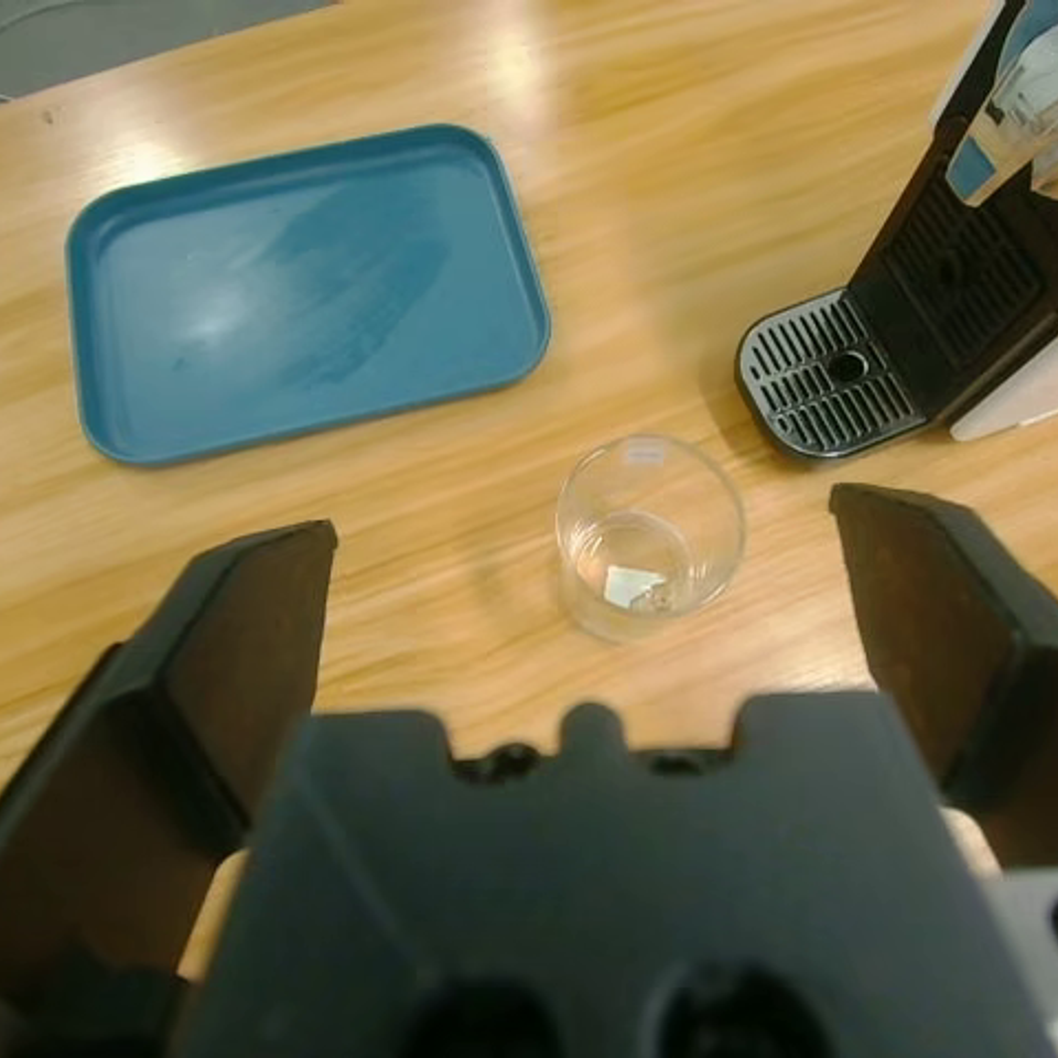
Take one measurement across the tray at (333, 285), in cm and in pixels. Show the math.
Real size ≈ 24.0 cm
Edges: (73, 341), (525, 242)
Size in the image = sqrt((525 - 73)^2 + (341 - 242)^2) = 463 px
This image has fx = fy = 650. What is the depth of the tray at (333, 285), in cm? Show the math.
Depth = focal length * real size / size in the image = 650 * 24.0 / 463 = 33.7 cm
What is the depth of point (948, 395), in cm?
30.2
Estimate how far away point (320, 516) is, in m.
0.32
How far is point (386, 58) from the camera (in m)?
0.40
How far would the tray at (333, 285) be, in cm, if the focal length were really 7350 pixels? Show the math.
Depth = focal length * real size / size in the image = 7350 * 24.0 / 463 = 381.0 cm
